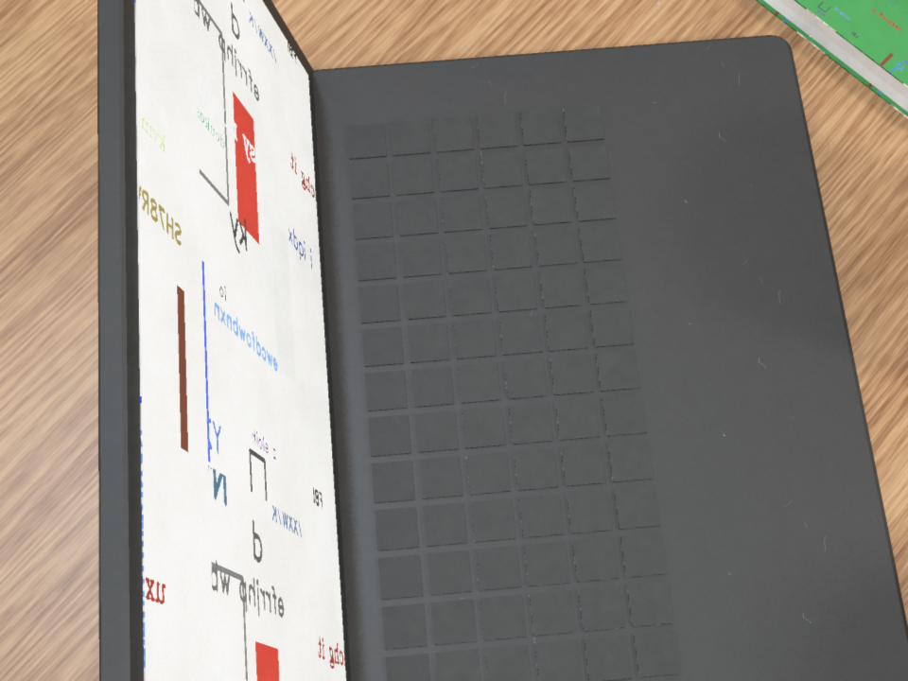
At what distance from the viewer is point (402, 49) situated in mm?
625

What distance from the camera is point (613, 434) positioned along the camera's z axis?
0.550m

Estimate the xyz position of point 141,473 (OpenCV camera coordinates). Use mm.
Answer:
(-81, 34, 355)

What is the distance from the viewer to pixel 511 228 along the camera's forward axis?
582mm

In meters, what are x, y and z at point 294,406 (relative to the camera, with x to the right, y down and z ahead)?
(-0.058, 0.024, 0.499)

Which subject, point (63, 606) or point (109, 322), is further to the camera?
point (63, 606)

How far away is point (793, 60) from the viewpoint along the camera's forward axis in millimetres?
612

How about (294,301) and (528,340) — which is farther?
(528,340)

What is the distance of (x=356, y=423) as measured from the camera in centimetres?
55.2

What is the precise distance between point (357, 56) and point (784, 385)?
0.241 metres

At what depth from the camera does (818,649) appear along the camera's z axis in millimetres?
523

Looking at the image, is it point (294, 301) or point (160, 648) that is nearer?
point (160, 648)

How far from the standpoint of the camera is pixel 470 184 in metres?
0.588

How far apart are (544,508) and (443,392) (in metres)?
0.062

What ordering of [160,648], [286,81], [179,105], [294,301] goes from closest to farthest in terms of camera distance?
[160,648] → [179,105] → [294,301] → [286,81]

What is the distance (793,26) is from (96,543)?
0.383m

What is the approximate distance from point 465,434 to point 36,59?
10.45 inches

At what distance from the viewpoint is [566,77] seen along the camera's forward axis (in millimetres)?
607

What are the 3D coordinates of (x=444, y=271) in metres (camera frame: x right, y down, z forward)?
(-0.004, -0.029, 0.575)

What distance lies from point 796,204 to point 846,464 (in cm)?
11.5

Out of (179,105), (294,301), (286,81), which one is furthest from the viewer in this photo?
(286,81)

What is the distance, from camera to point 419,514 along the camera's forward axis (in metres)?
0.540

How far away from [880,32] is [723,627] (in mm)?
273
